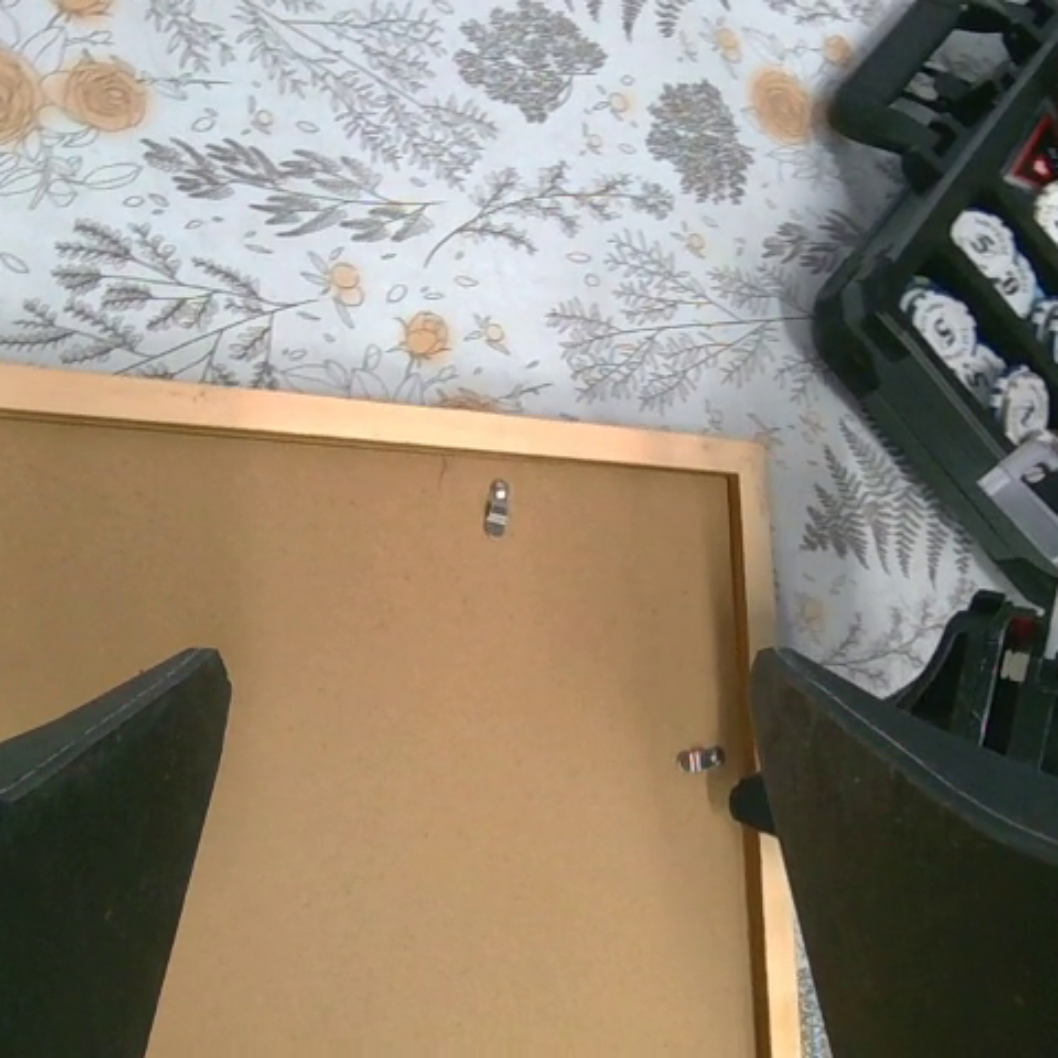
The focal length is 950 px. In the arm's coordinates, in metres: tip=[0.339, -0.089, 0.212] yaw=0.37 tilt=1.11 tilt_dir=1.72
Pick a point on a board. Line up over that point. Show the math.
Board: pixel (486, 891)
Going straight down, the gripper lands at: (271, 694)
Gap right in the image ≈ 0.082 m
Gap up in the image ≈ -0.070 m
Image right, in the arm's axes = (cos(yaw), sin(yaw)) = (cos(0.37), sin(0.37)) = (0.932, 0.362)
Image up, in the arm's axes = (-sin(yaw), cos(yaw)) = (-0.362, 0.932)
Move = gap right × image right + gap up × image up = 0.082 × (0.932, 0.362) + (-0.070) × (-0.362, 0.932) = (0.102, -0.036) m
Goal = tip + move = (0.339, -0.089) + (0.102, -0.036) = (0.441, -0.125) m
Distance to move = √(0.102² + (-0.036)²) = 0.108 m
Lined up before the move (within 0.02 m)? 0.108 ≥ 0.02, so no
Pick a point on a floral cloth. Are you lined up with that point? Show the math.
Floral cloth: pixel (472, 203)
Going straight down, the gripper lands at: (271, 694)
Gap right in the image ≈ 0.071 m
Gap up in the image ≈ 0.201 m
Image right, in the arm's axes = (cos(yaw), sin(yaw)) = (cos(0.37), sin(0.37)) = (0.932, 0.362)
Image up, in the arm's axes = (-sin(yaw), cos(yaw)) = (-0.362, 0.932)
Move = gap right × image right + gap up × image up = 0.071 × (0.932, 0.362) + 0.201 × (-0.362, 0.932) = (-0.007, 0.213) m
Goal = tip + move = (0.339, -0.089) + (-0.007, 0.213) = (0.332, 0.124) m
Distance to move = √((-0.007)² + 0.213²) = 0.213 m
Lined up (within 0.02 m)? 0.213 ≥ 0.02, so no
